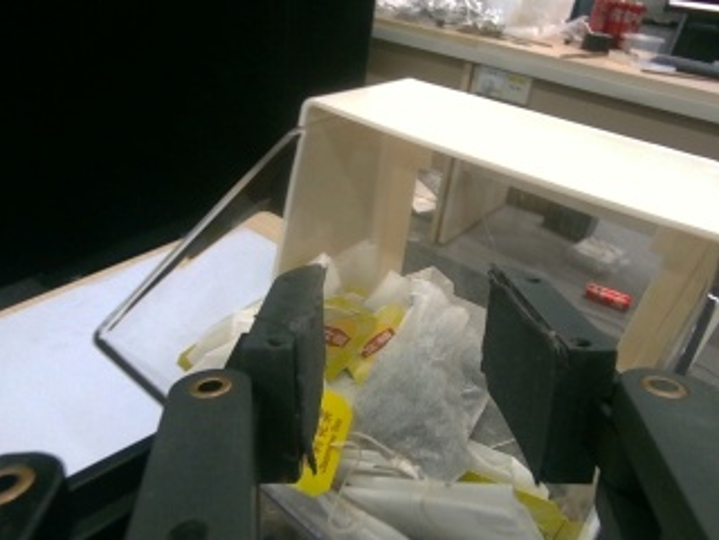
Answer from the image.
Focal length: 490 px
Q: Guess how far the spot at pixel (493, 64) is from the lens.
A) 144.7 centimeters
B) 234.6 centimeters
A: A
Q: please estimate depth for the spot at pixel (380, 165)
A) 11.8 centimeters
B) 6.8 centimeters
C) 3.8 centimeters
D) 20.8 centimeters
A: D
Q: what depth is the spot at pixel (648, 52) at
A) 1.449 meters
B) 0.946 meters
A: A
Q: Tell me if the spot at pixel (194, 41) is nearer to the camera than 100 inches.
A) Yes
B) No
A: A
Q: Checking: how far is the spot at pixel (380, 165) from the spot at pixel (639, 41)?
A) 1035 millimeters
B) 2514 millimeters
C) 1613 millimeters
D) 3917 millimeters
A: C
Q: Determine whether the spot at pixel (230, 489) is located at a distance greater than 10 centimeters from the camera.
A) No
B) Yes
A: A
